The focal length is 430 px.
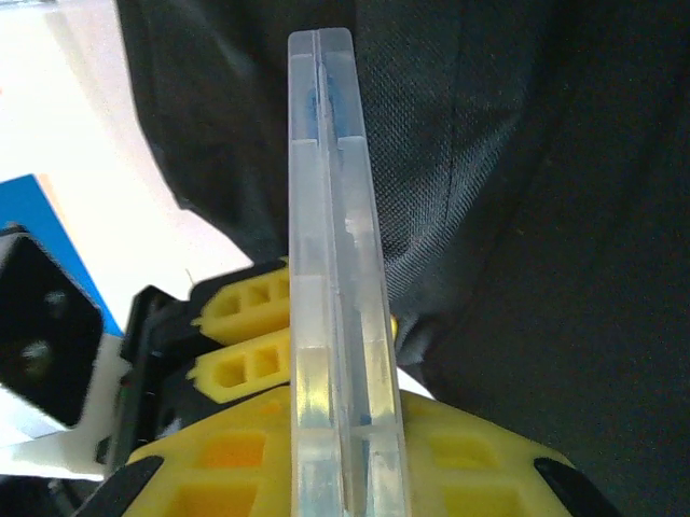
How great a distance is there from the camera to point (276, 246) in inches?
10.21

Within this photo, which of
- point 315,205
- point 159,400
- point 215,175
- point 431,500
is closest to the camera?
point 431,500

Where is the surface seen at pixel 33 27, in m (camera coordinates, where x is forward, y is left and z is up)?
(0.610, 0.449, 0.336)

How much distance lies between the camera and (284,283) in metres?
0.153

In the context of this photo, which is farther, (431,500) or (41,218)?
(41,218)

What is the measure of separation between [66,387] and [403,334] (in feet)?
0.465

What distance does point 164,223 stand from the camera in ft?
2.235

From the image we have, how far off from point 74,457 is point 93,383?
2.4 cm

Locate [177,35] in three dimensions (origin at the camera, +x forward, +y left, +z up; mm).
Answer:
(216, 85, 115)

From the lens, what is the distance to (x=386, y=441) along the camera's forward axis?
63 millimetres

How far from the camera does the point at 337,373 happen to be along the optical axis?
6.7 centimetres

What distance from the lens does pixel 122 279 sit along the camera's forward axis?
681 millimetres

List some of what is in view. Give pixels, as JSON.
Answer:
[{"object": "clear plastic case", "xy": [334, 247]}]

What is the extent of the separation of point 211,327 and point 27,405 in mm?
56

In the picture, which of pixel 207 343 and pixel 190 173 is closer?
pixel 207 343

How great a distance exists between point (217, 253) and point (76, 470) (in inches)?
16.15

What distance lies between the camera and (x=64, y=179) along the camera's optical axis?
634mm

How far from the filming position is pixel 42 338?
114 mm
